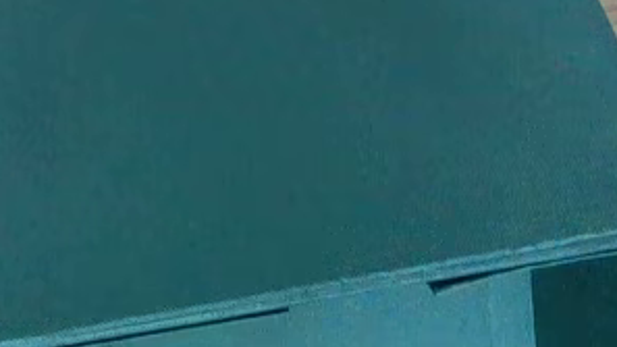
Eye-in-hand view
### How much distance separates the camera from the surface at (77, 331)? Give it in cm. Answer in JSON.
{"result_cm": 15.9}

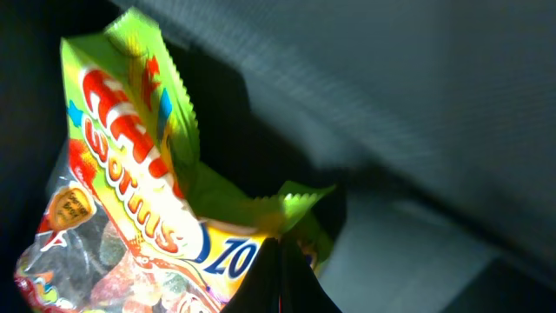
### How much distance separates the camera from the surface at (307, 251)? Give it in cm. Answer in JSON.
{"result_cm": 10.4}

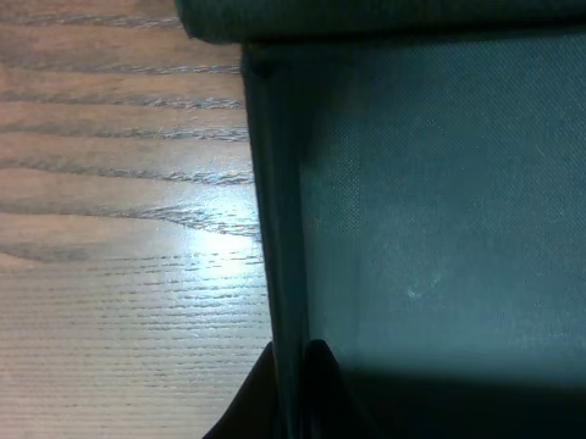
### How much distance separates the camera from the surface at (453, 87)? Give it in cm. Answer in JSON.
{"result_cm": 11.3}

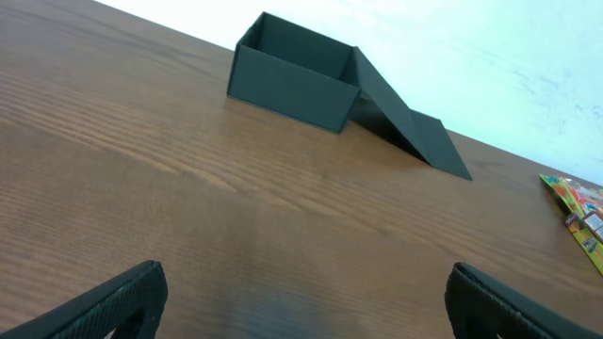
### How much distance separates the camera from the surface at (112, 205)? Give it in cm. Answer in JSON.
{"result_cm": 26.1}

